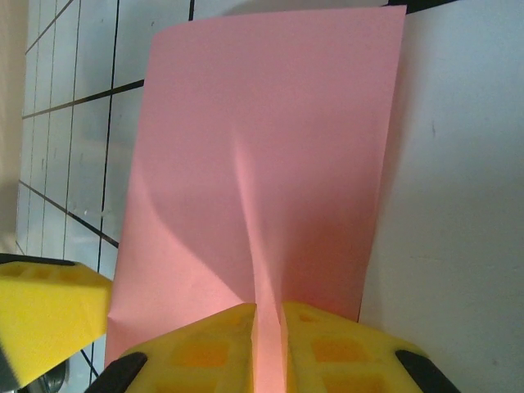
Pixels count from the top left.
which direction should the robot hand go, and how much, to face the pink paper at (255, 179) straight on
Report lengths in cm. Format: JSON Positive means right and down.
=> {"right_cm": -0.4, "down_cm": -3.2}
Tell me the along-axis distance from the gripper's tips to the pink paper at (255, 179). Report lengths in cm. Format: JSON
=> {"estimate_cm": 2.6}
